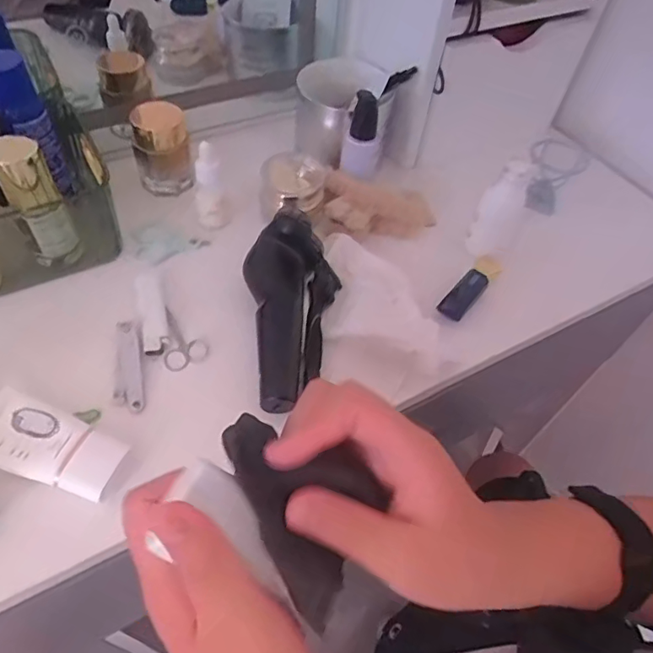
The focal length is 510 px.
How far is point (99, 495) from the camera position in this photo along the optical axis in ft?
1.05

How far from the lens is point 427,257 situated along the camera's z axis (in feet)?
1.58

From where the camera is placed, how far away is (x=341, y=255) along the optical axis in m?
0.47

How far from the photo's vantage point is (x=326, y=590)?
0.22 metres

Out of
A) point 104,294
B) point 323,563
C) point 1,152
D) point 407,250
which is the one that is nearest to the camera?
point 323,563

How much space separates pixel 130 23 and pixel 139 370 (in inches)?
19.78

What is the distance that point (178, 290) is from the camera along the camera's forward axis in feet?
1.46

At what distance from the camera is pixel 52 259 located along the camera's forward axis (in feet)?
1.42

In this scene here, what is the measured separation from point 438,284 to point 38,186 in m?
0.33

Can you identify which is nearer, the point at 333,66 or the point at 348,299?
the point at 348,299

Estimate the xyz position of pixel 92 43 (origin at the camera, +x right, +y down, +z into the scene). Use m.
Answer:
(-0.303, -0.366, 0.668)

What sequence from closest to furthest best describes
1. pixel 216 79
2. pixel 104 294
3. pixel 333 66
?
pixel 104 294, pixel 333 66, pixel 216 79

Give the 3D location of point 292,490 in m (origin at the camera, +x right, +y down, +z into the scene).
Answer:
(-0.015, 0.072, 0.223)

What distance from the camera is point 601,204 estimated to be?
1.790ft

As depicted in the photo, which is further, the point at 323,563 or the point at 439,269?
the point at 439,269

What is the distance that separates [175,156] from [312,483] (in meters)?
0.38

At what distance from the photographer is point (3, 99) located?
40.7cm

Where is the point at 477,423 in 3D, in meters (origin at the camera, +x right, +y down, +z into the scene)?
(0.259, 0.167, 0.885)

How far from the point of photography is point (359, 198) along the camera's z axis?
1.600 feet

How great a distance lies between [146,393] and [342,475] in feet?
0.67

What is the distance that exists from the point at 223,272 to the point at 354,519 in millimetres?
298

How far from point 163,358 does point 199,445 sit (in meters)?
0.09
